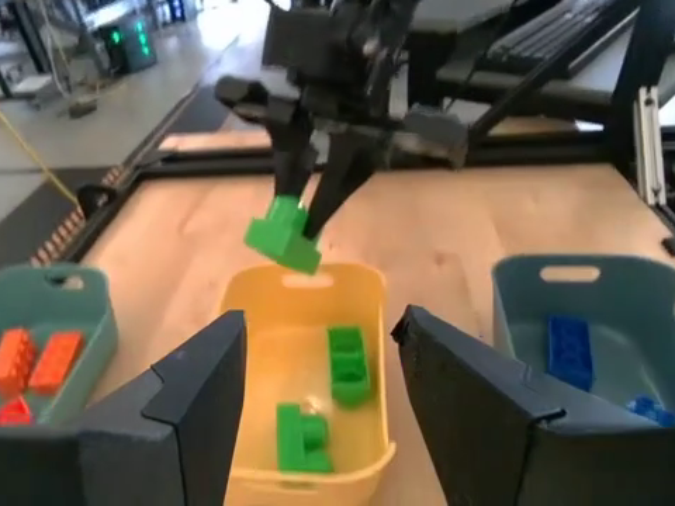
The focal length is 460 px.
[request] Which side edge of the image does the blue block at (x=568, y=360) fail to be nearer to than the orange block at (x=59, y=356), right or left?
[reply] left
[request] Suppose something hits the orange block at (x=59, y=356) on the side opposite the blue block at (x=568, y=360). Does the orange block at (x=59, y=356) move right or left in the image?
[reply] right
